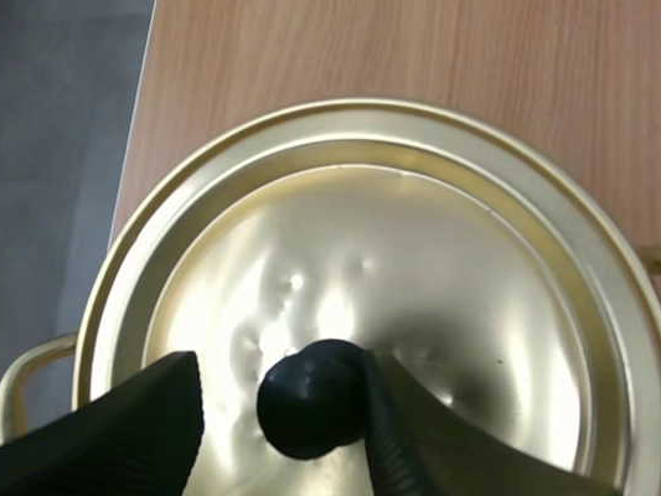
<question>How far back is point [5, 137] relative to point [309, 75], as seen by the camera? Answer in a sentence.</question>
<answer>Point [5, 137] sits deeper in the scene than point [309, 75], by 43.5 in.</answer>
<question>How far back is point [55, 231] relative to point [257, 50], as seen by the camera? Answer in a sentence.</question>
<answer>Point [55, 231] sits deeper in the scene than point [257, 50], by 39.0 in.</answer>
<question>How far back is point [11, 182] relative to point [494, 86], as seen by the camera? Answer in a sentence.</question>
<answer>Point [11, 182] sits deeper in the scene than point [494, 86], by 43.4 in.</answer>
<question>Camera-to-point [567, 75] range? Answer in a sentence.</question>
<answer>From the look of it, point [567, 75] is 7.7 in from the camera.</answer>
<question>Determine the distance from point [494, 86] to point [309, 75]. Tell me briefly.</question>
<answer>Point [494, 86] and point [309, 75] sit about 3.4 in from each other.</answer>
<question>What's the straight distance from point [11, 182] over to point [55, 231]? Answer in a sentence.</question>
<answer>A straight line from point [11, 182] to point [55, 231] would be 8.8 in long.</answer>
